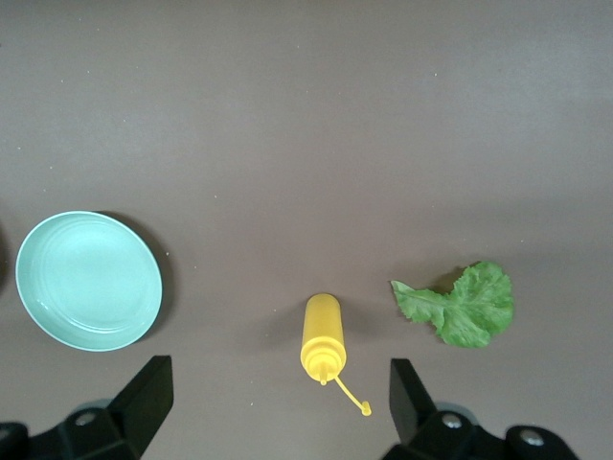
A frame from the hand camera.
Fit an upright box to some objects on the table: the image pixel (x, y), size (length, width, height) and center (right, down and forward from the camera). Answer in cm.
1. yellow squeeze bottle: [323, 352], [9.1, 4.2, 15.9], [3.7, 12.5, 44.0] cm
2. green lettuce leaf: [479, 307], [15.0, 10.6, 2.4], [20.3, 10.6, 49.8] cm
3. turquoise plate: [87, 280], [19.5, 19.0, 2.1], [-29.8, 7.2, 51.2] cm

